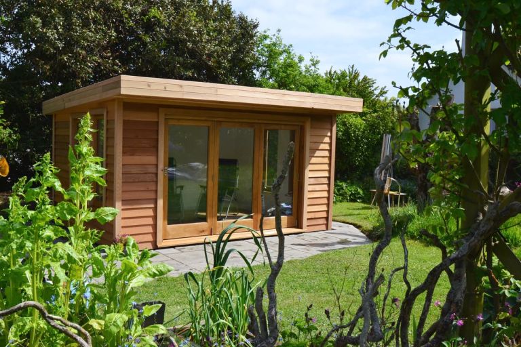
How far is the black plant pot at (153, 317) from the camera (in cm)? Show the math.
Endpoints: (133, 307), (165, 307)
True size: about 18.7 cm
Size in the image = 165 - 133 = 32 px
Focal length: about 520 px
Depth = focal length * true size / size in the image = 520 * 18.7 / 32 = 303.9 cm
